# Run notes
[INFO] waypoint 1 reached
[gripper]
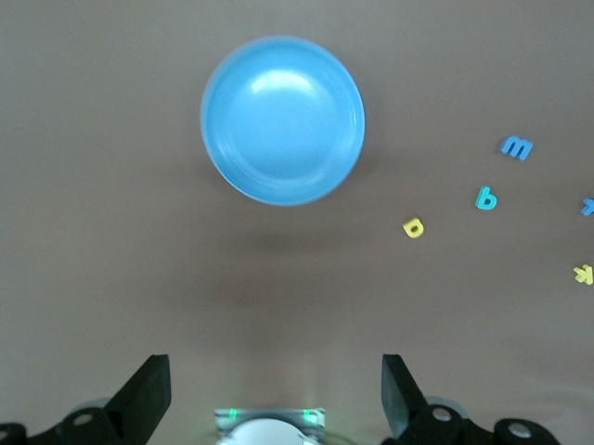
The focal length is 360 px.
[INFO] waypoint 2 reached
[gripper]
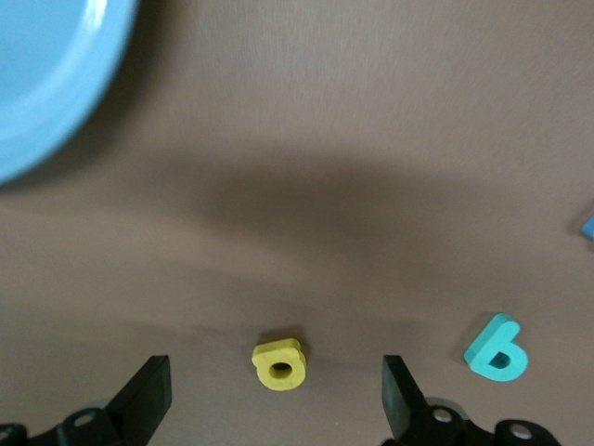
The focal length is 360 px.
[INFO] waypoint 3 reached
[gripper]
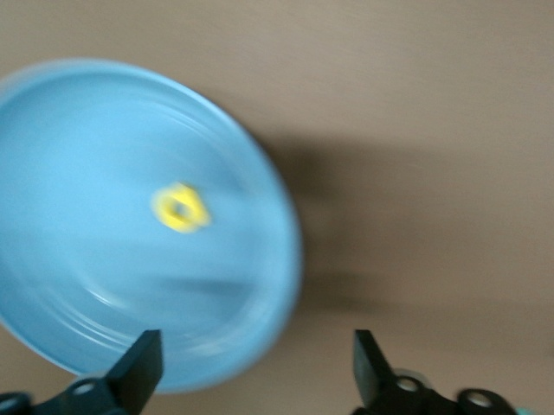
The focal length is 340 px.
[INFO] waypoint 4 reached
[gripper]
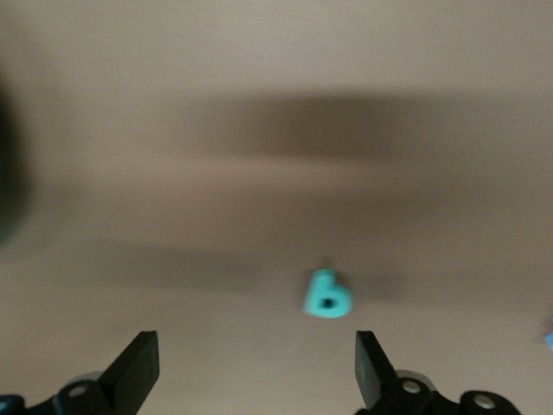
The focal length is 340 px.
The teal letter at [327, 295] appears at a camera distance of twenty-one centimetres.
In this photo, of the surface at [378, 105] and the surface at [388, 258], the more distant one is the surface at [388, 258].
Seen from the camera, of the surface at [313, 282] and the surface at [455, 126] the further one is the surface at [313, 282].
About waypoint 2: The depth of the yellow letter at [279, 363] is eighteen centimetres.
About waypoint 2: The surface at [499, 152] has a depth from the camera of fourteen centimetres.
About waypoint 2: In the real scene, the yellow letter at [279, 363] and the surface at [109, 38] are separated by sixteen centimetres, point to point.
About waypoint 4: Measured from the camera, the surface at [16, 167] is twenty centimetres away.
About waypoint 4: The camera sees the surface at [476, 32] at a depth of fifteen centimetres.
